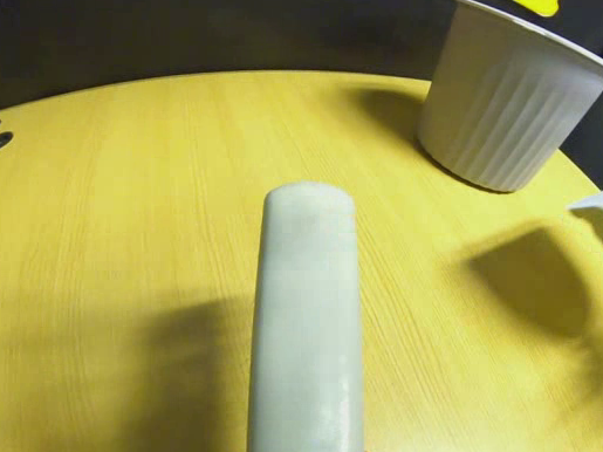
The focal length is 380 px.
Which has the larger depth value, the broom located at 305,350 or pixel 430,356?
A. the broom located at 305,350
B. pixel 430,356
Answer: B.
Which is closest to the camera between pixel 49,384 and pixel 429,274?
A. pixel 49,384
B. pixel 429,274
Answer: A.
which of pixel 314,424 and pixel 131,430 does the camera see from farther away
A. pixel 314,424
B. pixel 131,430
Answer: B.
For this image, determine the depth of pixel 66,301.
A. 8.1 cm
B. 4.6 cm
C. 14.2 cm
D. 25.0 cm
Answer: D.
I need to know if pixel 246,293 is closer than 40 cm to the camera.
A. Yes
B. No
Answer: A.
